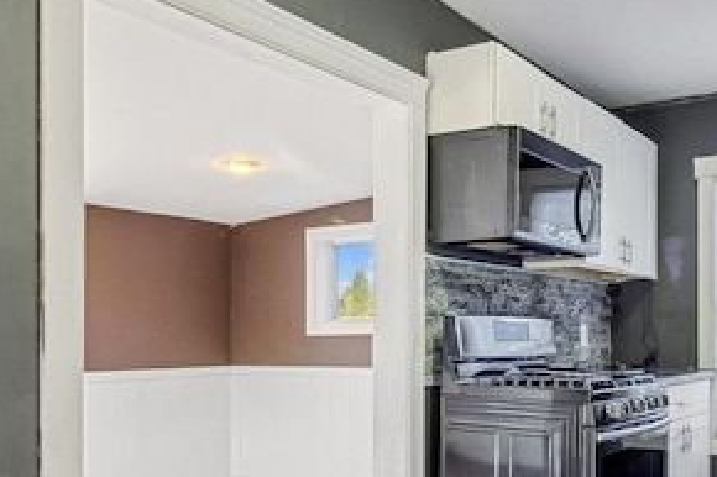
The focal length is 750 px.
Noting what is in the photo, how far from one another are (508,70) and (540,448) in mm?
1458

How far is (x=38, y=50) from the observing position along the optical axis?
1.97 meters

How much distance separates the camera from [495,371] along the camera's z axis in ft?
10.1

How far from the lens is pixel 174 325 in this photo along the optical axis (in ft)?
19.0

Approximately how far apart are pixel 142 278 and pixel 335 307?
133 centimetres

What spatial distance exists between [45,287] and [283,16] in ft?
3.63

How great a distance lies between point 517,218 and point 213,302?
3.70 meters

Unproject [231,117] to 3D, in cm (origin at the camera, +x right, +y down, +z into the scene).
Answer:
(-57, -56, 394)

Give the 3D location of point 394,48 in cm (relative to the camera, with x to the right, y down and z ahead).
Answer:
(16, -71, 296)

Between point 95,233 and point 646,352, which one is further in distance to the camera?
point 95,233

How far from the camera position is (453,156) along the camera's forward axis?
3.01 meters

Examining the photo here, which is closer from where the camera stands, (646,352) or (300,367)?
(646,352)

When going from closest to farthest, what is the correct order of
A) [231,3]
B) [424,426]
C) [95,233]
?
[231,3]
[424,426]
[95,233]

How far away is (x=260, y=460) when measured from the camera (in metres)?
5.63

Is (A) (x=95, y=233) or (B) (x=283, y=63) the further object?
(A) (x=95, y=233)

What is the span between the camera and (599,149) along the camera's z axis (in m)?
3.54

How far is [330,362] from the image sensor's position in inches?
215

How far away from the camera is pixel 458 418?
112 inches

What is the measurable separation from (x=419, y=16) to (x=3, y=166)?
1.72 meters

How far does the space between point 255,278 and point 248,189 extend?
1.00 meters

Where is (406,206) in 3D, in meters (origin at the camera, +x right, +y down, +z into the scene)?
(0.20, -0.12, 2.94)

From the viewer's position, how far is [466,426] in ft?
9.21

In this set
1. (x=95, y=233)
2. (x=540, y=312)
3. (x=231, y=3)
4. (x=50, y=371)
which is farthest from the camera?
(x=95, y=233)
